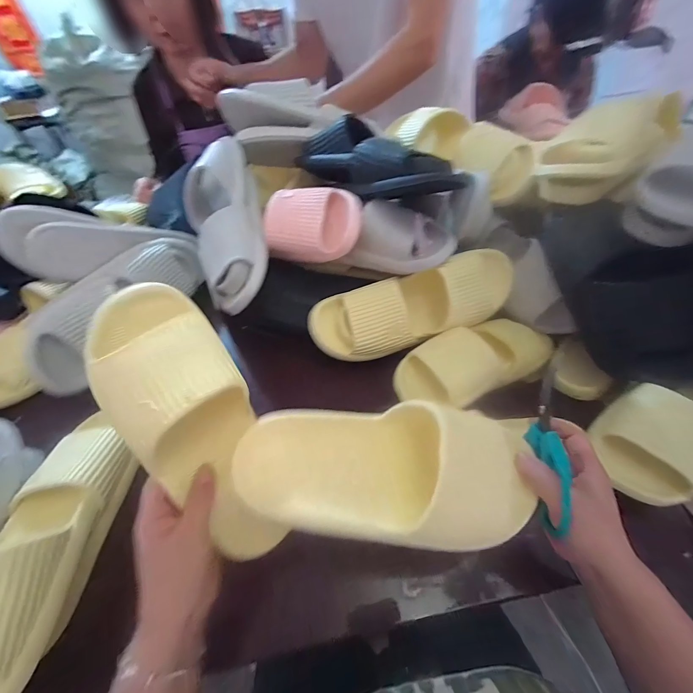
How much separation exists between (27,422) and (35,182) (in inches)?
23.46

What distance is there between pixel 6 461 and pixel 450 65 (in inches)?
42.23

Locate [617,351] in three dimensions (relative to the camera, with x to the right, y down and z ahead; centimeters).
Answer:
(35.2, 0.7, 42.1)

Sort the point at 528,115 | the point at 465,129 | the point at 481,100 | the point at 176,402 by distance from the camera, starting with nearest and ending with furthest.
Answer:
the point at 176,402
the point at 465,129
the point at 528,115
the point at 481,100

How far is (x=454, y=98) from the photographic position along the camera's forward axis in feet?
2.648

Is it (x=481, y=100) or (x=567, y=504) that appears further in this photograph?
(x=481, y=100)

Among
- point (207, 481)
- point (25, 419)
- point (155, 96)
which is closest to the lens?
point (207, 481)

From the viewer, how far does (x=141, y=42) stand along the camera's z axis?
74.2cm

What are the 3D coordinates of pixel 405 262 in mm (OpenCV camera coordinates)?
(82, -115, 445)

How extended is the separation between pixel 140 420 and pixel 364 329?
0.299m

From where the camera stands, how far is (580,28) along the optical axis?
0.929 metres

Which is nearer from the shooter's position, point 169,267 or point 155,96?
point 169,267

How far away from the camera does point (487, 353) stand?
17.00 inches

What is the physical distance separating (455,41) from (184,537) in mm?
1028

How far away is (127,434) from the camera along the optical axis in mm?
253

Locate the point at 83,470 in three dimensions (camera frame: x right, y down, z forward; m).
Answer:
(-0.280, 0.132, 0.345)

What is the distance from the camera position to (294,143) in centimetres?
52.1

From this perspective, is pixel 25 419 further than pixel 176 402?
Yes

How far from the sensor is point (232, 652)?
35.7 cm

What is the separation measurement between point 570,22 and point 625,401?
1.187m

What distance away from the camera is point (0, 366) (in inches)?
19.01

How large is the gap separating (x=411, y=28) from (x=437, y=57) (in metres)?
0.157

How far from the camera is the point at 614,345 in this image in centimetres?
42.0
